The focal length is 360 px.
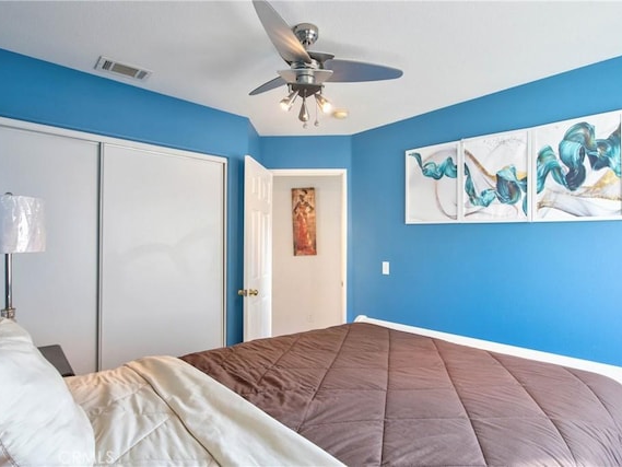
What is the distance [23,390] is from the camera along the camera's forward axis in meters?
0.78

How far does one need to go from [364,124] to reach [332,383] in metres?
2.48

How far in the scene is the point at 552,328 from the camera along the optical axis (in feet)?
7.37

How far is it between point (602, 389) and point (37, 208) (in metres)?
2.41

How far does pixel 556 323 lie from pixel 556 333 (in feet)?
0.20

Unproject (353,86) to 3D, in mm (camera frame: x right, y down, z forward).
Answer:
(291, -997, 2445)

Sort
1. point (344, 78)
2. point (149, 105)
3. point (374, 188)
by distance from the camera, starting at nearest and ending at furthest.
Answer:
point (344, 78)
point (149, 105)
point (374, 188)

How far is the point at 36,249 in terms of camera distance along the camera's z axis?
1.66 meters

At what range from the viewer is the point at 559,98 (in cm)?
224

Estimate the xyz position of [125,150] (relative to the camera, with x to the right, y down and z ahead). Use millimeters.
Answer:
(-1265, -566, 2473)

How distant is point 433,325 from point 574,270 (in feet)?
3.57

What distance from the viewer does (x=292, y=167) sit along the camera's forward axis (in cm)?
353

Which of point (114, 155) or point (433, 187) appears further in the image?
point (433, 187)

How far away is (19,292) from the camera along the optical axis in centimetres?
207

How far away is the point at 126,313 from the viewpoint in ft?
8.06

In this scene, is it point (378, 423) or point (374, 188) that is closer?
point (378, 423)

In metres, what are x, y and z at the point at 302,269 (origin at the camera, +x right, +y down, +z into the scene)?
(-0.11, 0.46, 4.54)

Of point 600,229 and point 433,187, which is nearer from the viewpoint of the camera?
point 600,229

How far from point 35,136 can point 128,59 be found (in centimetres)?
70

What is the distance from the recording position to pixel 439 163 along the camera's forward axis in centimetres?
286

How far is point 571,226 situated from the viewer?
2180 millimetres

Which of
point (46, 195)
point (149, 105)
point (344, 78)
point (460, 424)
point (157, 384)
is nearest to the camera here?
point (460, 424)

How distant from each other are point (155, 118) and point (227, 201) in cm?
81
